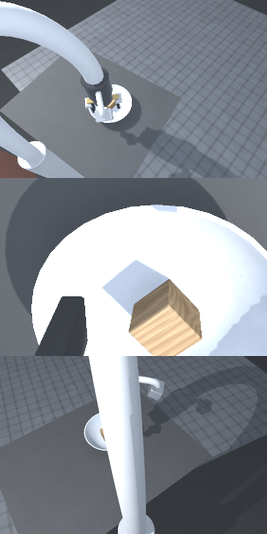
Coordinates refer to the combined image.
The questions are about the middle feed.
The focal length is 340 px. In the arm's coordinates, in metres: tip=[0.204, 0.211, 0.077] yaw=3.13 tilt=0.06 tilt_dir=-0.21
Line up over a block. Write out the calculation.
Block: at (166, 322)
Where the gripper would land: (178, 229)
Gap right in the picture ≈ -0.006 m
Gap up in the picture ≈ -0.053 m
Picture right, in the arm's axes = (cos(yaw), sin(yaw)) = (cos(3.13), sin(3.13)) = (-1.000, 0.012)
Picture up, in the arm's axes = (-sin(yaw), cos(yaw)) = (-0.012, -1.000)
Move = gap right × picture right + gap up × picture up = -0.006 × (-1.000, 0.012) + (-0.053) × (-0.012, -1.000) = (0.007, 0.053) m
Goal = tip + move = (0.204, 0.211) + (0.007, 0.053) = (0.211, 0.264) m
Length of the move = √(0.007² + 0.053²) = 0.053 m
Lined up already (within 0.02 m)? 0.053 ≥ 0.02, so no
